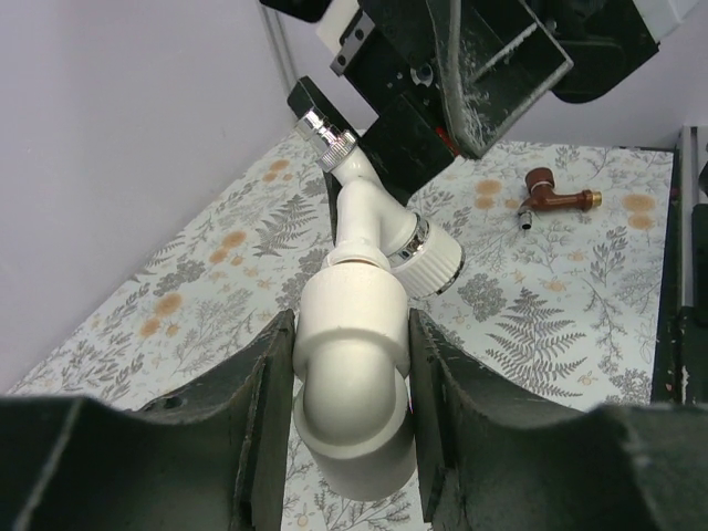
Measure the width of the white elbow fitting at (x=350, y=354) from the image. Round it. 3 centimetres
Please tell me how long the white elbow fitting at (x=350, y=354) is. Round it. 7 centimetres
